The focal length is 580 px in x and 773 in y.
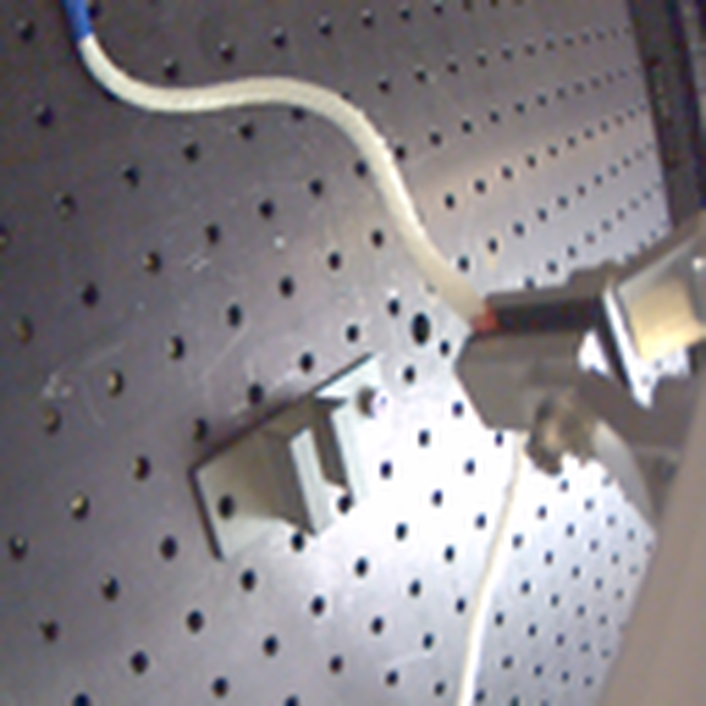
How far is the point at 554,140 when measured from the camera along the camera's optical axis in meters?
0.317

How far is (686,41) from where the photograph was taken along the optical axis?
1.544ft

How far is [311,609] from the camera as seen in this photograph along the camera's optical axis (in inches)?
9.15

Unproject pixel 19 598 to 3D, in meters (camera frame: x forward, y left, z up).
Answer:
(0.160, 0.109, -0.059)

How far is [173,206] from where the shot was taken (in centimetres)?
18.9

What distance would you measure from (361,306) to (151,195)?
0.092 metres

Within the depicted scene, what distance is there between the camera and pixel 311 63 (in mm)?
221

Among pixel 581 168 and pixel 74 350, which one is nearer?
pixel 74 350

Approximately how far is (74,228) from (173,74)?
0.058 m

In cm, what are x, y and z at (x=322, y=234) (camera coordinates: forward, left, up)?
(22.6, 1.4, 3.6)

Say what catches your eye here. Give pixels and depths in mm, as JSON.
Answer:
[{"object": "grey clip", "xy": [284, 460], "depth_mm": 197}]

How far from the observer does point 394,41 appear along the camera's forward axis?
24.5 centimetres

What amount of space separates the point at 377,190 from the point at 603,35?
0.760 ft

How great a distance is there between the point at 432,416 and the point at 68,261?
0.163 meters

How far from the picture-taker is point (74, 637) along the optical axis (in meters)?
0.170

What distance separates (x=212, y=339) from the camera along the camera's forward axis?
0.655ft

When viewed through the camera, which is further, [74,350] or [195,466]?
[195,466]
